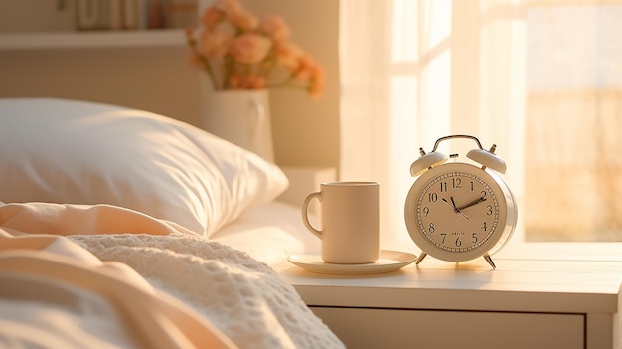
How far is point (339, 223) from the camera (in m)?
1.570
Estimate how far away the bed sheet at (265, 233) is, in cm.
188.2
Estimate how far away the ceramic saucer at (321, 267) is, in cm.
154.0
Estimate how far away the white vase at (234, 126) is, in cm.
243.0
